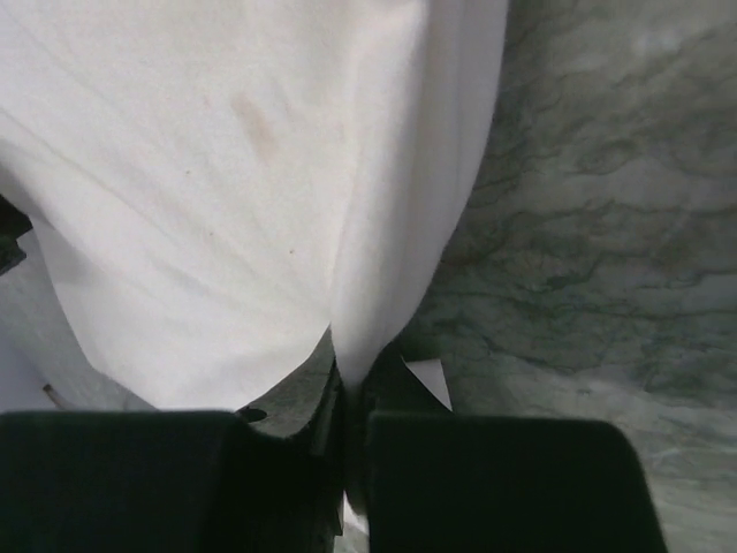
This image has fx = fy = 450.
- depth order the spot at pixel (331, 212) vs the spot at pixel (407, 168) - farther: the spot at pixel (331, 212)
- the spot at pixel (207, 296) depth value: 19 cm
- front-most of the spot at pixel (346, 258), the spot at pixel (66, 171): the spot at pixel (346, 258)
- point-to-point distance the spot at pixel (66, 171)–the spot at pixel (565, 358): 21 cm
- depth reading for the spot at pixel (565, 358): 13 cm
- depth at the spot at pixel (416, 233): 11 cm
